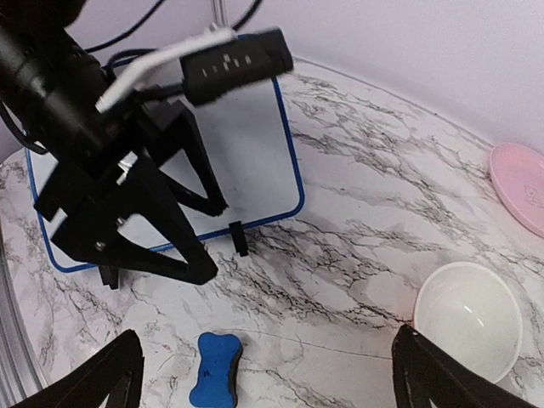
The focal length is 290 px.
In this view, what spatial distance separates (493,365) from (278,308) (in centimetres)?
21.1

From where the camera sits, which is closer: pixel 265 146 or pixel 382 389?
pixel 382 389

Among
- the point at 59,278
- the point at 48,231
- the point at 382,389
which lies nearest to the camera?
the point at 382,389

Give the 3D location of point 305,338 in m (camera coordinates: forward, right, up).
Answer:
(0.250, 0.037, -0.126)

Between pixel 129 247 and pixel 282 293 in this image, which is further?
pixel 282 293

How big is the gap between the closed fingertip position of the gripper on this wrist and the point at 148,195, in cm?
7.8

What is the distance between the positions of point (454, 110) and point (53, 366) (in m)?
0.732

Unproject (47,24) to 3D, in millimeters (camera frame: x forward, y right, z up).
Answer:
(94, -104, 85)

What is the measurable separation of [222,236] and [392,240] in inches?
7.66

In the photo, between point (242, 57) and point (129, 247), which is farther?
point (129, 247)

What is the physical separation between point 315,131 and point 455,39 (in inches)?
12.30

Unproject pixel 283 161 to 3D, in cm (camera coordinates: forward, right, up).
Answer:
(31.1, 2.0, 4.4)

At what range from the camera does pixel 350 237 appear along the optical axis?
0.318m

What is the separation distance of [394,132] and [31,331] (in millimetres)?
590

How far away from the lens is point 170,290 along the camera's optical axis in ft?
0.945

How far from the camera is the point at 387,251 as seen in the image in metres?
0.303

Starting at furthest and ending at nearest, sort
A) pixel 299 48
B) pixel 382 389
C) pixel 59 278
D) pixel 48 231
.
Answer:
pixel 299 48 > pixel 59 278 > pixel 48 231 > pixel 382 389

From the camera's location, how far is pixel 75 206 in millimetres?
120

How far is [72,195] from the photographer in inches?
4.62

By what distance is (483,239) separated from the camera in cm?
29.9

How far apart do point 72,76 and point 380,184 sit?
357 millimetres

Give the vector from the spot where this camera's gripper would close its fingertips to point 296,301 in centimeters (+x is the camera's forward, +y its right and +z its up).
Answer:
(18.2, 2.9, -4.5)

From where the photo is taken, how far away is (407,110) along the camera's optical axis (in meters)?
0.482

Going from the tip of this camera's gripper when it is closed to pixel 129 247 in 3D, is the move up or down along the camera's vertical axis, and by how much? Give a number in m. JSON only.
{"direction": "up", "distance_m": 0.027}

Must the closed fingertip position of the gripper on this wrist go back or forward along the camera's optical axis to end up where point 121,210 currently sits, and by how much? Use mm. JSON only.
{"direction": "forward", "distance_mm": 26}

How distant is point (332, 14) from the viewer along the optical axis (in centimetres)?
52.9

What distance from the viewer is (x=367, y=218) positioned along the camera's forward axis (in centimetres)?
33.3
